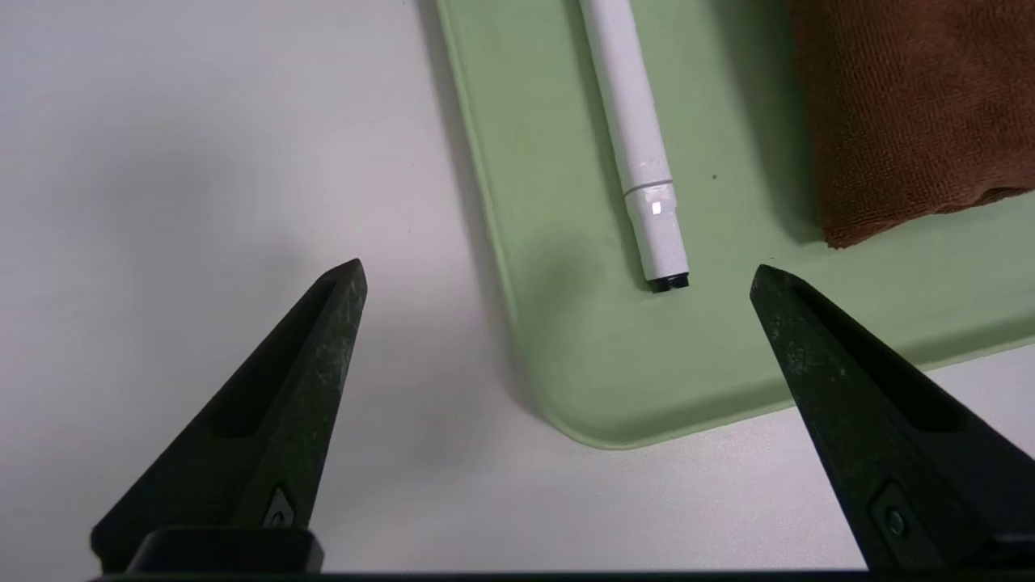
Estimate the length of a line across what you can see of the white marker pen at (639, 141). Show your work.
Physical size ≈ 1.6 cm
Opposite edges: (613, 148), (661, 137)
Size in pixels = √((661 - 613)² + (148 - 137)²) = 49 px
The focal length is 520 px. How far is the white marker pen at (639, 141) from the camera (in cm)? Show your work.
Distance = focal length × physical size / size in pixels = 520 × 1.6 / 49 = 17.0 cm
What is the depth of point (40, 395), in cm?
17.1
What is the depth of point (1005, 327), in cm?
20.0
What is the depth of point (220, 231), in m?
0.179
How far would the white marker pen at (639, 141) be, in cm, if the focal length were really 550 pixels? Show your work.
Distance = focal length × physical size / size in pixels = 550 × 1.6 / 49 = 18.0 cm
